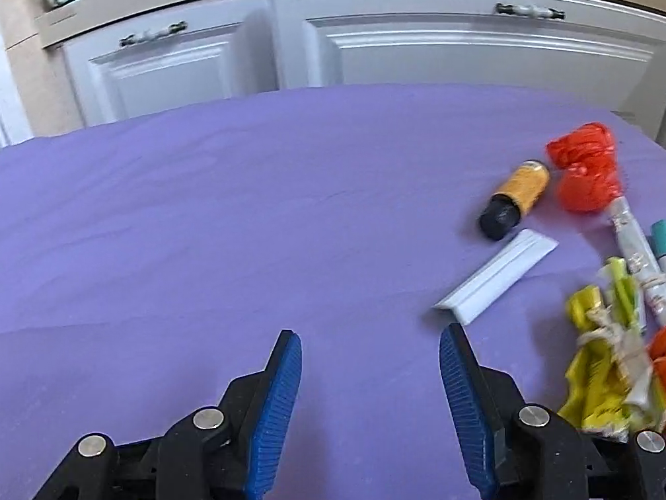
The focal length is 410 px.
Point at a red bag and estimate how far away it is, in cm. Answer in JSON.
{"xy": [586, 173], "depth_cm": 23.3}
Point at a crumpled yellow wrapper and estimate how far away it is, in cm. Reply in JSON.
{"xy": [606, 365], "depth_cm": 14.6}
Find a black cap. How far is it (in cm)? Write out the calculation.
Location: (499, 218)
Edges: (482, 233), (513, 202)
Size in pixels = √((513 - 482)² + (233 - 202)²) = 44 px
True size ≈ 2.6 cm
Distance = focal length × true size / size in pixels = 410 × 2.6 / 44 = 24.2 cm
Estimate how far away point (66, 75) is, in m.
0.523
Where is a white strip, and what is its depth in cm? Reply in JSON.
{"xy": [497, 277], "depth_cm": 19.4}
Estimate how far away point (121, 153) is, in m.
0.331
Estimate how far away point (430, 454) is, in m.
0.139
